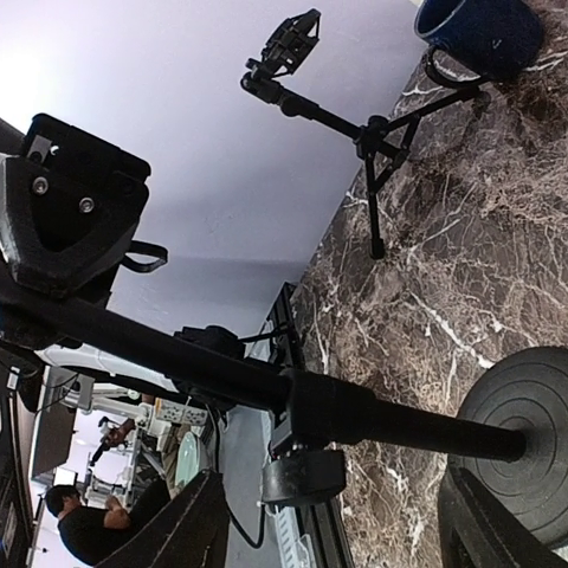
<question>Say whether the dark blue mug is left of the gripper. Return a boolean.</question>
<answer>False</answer>
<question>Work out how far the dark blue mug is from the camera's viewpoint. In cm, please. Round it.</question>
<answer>Roughly 27cm</answer>
